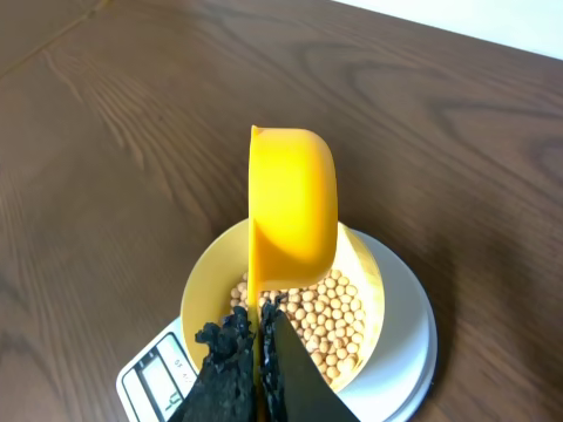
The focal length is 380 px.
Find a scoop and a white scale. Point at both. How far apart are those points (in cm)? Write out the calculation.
Scoop: at (291, 165), depth ≈ 11.4 cm
White scale: at (382, 396), depth ≈ 21.4 cm
Gap across the image ≈ 13.5 cm
Depth gap = 21.4 - 11.4 = 10.0 cm
Distance = √(gap across the image² + depth gap²) = √(13.5² + 10.0²) = 16.8 cm
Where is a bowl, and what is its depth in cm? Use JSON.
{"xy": [221, 265], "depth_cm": 26.0}
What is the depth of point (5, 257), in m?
0.443
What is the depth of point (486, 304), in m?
0.257
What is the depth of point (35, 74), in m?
0.705
